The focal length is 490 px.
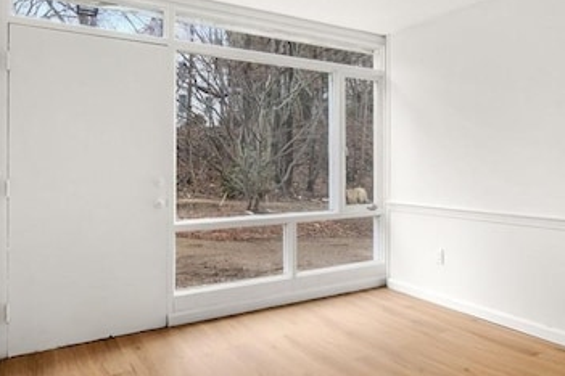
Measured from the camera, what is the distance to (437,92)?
13.1 feet

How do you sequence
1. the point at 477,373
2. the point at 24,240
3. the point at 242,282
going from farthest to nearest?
the point at 242,282
the point at 24,240
the point at 477,373

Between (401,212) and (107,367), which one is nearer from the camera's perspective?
(107,367)

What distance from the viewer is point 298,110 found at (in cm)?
429

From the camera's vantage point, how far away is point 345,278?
14.7 feet

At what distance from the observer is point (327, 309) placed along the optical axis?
4.05 m

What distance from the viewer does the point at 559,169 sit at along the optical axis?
9.96 ft

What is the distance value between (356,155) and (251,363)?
7.40ft

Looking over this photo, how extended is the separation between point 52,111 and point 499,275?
3301mm

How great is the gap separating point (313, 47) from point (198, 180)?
1585mm

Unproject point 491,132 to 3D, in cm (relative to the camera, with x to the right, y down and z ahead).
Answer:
(161, -43, 351)

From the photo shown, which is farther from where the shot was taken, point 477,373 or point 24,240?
point 24,240

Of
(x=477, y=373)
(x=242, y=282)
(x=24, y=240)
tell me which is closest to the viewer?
(x=477, y=373)

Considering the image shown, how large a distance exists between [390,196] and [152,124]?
89.2 inches

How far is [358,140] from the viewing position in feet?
15.1

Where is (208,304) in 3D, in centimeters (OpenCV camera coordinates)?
(-54, 89, 393)

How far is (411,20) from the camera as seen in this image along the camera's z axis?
4085 millimetres

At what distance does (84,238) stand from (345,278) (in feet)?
7.16

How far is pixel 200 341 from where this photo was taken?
3.48 m

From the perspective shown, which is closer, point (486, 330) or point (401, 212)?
point (486, 330)

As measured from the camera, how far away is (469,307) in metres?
3.72

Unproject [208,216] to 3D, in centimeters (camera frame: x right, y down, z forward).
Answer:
(-56, 22, 398)

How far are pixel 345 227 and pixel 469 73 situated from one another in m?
1.81
